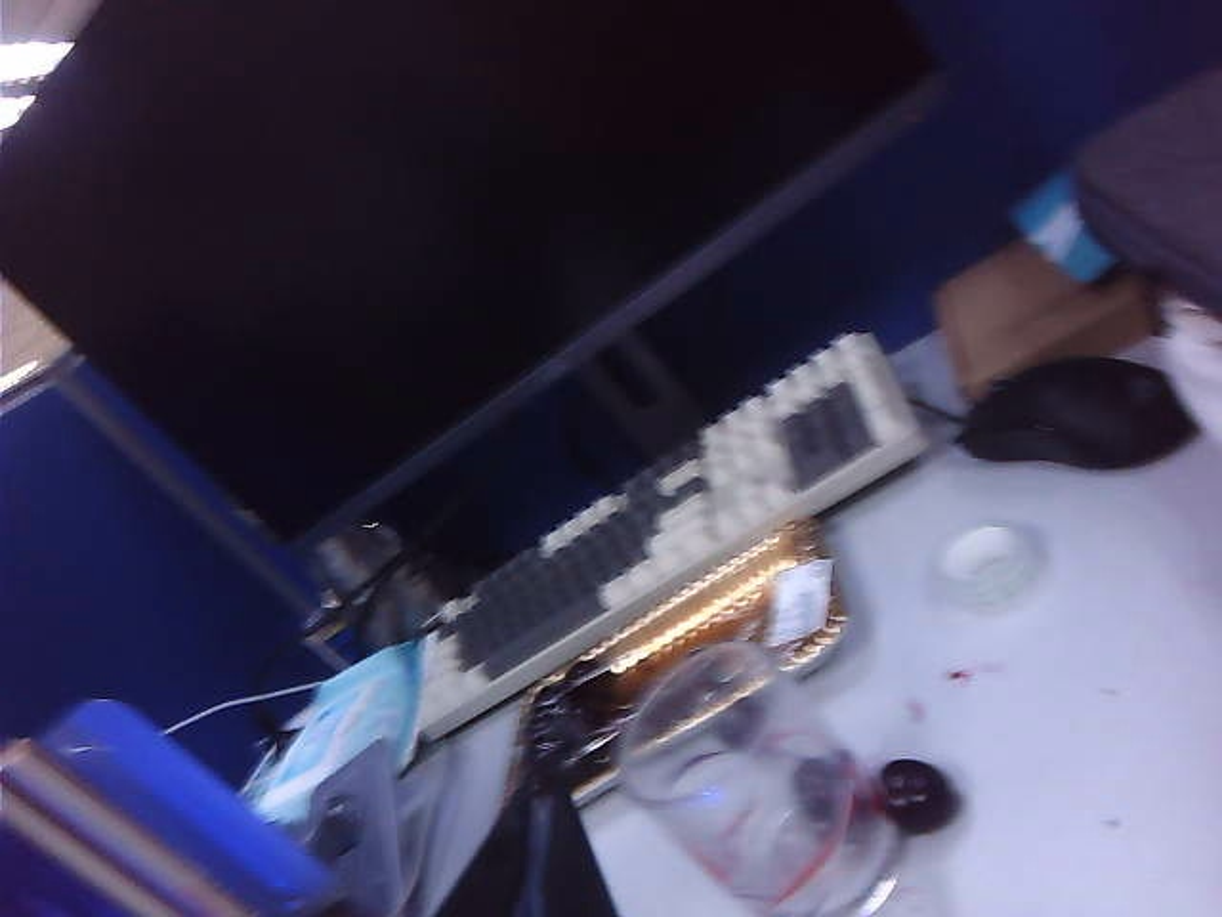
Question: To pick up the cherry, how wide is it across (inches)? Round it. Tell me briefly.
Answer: The width of the cherry is 1 in.

